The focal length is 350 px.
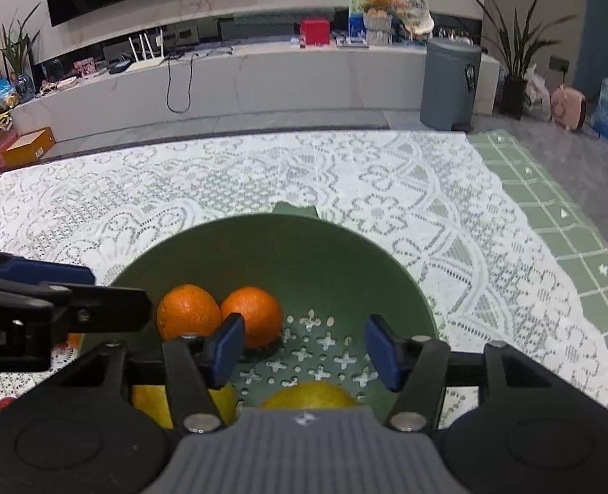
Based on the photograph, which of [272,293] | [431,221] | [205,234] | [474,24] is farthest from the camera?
[474,24]

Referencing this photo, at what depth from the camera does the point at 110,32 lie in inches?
57.89

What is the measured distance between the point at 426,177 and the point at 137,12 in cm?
184.9

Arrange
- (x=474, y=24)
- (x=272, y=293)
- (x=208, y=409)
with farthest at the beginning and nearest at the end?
(x=474, y=24) → (x=272, y=293) → (x=208, y=409)

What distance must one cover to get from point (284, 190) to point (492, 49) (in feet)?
6.000

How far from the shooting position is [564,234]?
32.6cm

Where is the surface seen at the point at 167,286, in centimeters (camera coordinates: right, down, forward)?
(-9.4, 2.8, 23.0)

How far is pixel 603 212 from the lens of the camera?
3.296 ft

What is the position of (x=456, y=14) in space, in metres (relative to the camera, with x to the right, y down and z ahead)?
(0.812, -1.231, 1.444)

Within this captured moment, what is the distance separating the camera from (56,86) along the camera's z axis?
1.510 metres

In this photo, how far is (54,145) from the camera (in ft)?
5.400

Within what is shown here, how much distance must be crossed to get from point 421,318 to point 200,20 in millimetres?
1913

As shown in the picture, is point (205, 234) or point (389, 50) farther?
point (389, 50)

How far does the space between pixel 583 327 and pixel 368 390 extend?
21.1 cm

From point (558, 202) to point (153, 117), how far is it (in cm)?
176.6

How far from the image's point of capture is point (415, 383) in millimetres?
73

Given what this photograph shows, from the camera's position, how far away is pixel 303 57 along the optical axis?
143.4 centimetres

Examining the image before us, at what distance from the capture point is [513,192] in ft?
1.269

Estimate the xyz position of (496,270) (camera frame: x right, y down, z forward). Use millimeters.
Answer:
(181, 23, 296)

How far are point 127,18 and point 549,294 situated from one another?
209.3cm

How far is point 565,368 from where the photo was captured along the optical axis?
214 mm

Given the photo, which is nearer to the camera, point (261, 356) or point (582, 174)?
point (261, 356)

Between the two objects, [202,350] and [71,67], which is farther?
[71,67]
